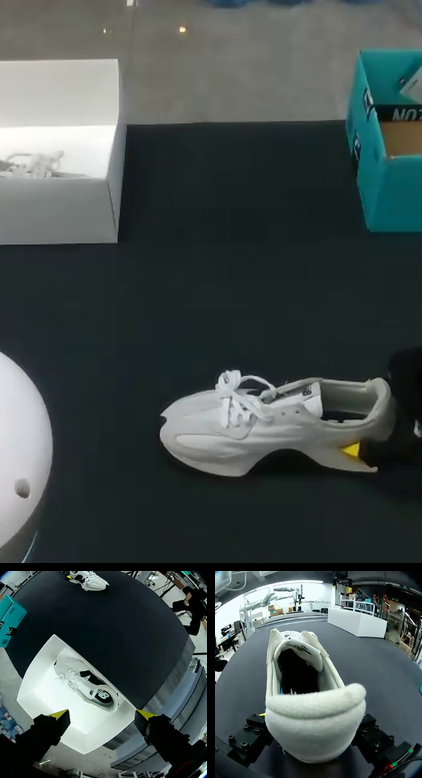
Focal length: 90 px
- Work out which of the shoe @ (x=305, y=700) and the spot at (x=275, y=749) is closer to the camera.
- The shoe @ (x=305, y=700).
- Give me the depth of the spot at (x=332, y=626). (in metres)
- 0.579 m.
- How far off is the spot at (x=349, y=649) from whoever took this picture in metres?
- 0.313 m.
